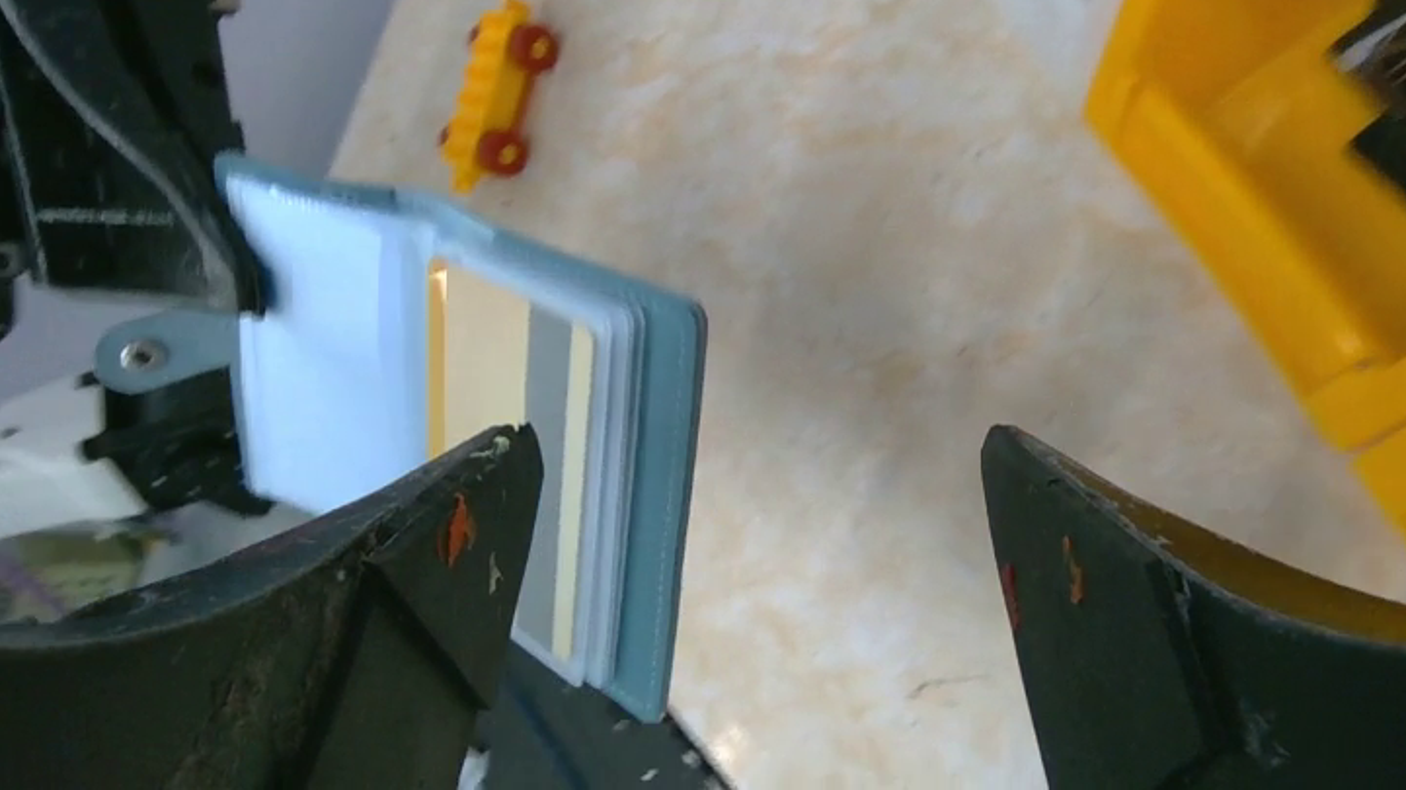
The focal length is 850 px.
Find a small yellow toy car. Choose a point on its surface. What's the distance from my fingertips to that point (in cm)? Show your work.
Where the fingertips would meet: pixel (754, 444), depth ≈ 14.9 cm
Small yellow toy car: pixel (515, 43), depth ≈ 48.5 cm
Forward = object depth - fingertip depth = 48.5 - 14.9 = 33.6 cm
Right of the fingertips ≈ -14.7 cm
Down from the fingertips ≈ -18.4 cm
Total distance = √(forward² + right² + down²) = √(33.6² + (-14.7)² + (-18.4)²) = 41.0 cm
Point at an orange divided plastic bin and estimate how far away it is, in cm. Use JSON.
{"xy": [1260, 112], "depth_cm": 25.0}
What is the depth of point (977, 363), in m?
0.30
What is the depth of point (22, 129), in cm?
22.6
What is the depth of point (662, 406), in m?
0.17
